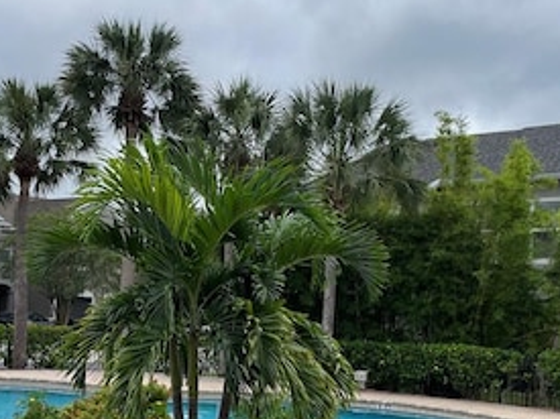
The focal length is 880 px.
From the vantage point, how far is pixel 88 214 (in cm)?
712

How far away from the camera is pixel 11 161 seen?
75.1 feet

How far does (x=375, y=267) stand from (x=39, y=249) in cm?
285

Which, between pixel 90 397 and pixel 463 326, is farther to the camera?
pixel 463 326

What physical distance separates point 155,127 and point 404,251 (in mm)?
7243

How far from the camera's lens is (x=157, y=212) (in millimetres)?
6947

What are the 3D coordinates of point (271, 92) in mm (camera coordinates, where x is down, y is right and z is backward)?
(-2997, -265, -23499)

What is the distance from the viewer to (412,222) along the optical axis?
23085 mm

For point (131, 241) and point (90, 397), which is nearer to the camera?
point (131, 241)

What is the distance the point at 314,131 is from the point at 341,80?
1418 mm

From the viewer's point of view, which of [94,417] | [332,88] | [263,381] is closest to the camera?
[263,381]

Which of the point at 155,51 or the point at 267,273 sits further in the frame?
the point at 155,51

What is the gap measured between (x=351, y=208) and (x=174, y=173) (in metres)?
16.1

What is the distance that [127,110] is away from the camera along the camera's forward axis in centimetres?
2299

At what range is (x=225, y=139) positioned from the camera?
77.5 ft

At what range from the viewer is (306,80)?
75.1ft

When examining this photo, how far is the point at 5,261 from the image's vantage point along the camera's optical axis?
37.7 meters

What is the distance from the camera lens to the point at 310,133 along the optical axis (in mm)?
22468

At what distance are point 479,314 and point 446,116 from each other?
5206 mm

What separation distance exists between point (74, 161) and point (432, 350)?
1052 centimetres

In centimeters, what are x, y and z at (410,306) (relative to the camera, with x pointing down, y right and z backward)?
(255, 335, -2331)

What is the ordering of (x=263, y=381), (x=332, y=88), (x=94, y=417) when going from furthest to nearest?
(x=332, y=88) > (x=94, y=417) > (x=263, y=381)

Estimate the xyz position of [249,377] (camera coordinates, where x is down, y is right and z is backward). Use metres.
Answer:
(1.29, -0.23, -6.66)
